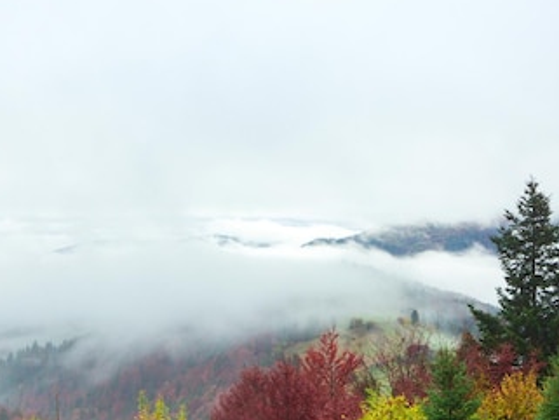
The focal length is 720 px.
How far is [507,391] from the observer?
1845 inches

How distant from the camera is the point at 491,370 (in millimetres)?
55697

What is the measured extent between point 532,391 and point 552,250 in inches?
624

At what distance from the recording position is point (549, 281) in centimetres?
5850

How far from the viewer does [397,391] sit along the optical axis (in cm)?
6163

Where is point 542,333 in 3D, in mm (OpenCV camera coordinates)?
(19595, 9309, 57377)

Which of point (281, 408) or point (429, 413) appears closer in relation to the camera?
point (429, 413)

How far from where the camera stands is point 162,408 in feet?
162

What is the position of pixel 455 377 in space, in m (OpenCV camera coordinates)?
(7.87, 7.59, 34.10)

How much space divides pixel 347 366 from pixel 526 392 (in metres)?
15.9

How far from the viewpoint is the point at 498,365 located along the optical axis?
55722mm

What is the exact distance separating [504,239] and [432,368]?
28518 millimetres

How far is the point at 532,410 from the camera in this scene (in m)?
45.9

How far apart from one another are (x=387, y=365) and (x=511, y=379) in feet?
81.4

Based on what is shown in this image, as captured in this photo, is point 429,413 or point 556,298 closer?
point 429,413

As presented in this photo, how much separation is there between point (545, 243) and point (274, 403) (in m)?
24.7

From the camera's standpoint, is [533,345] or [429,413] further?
[533,345]

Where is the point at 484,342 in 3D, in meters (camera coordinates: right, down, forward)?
(15.90, 10.37, 59.10)

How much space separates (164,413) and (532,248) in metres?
31.4

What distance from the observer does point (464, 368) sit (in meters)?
34.2

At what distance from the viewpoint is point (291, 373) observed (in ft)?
180
